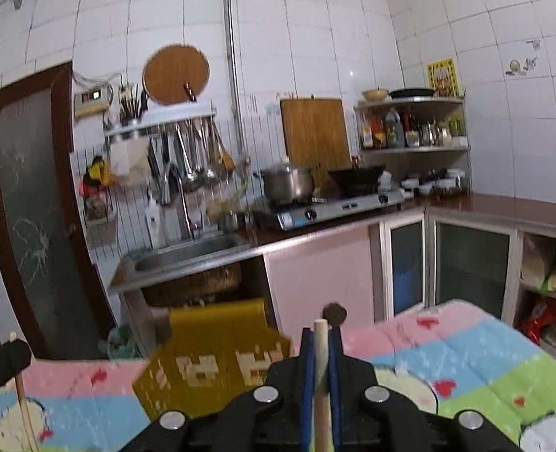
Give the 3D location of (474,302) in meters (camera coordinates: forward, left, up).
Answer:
(1.278, -0.994, -0.375)

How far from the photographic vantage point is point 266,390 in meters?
0.07

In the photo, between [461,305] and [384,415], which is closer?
[384,415]

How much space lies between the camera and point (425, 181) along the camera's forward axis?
1918 mm

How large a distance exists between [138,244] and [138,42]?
1132 mm

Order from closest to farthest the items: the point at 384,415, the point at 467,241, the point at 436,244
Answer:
the point at 384,415
the point at 467,241
the point at 436,244

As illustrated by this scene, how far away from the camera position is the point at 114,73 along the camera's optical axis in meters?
1.33

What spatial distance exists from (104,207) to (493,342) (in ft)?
4.88

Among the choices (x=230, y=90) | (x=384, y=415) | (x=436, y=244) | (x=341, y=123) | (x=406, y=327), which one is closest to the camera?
(x=384, y=415)

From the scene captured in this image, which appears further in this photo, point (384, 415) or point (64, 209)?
point (64, 209)

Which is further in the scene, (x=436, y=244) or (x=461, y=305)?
(x=436, y=244)

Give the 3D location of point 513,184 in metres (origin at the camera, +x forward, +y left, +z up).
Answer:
(1.430, -1.412, 0.294)

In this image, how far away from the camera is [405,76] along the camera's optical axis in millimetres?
2044

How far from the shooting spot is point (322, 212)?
133.0 centimetres

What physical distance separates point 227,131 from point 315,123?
0.55m

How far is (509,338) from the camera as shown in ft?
1.04

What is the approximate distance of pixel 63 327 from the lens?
1390 millimetres

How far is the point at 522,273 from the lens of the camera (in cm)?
102.5

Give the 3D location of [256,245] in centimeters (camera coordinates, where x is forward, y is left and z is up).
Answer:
(119.5, 8.7, -7.5)

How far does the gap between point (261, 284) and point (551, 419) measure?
1140 millimetres

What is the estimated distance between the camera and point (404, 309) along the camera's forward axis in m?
1.54

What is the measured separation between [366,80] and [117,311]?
2186 millimetres

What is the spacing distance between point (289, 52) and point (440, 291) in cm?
171.5
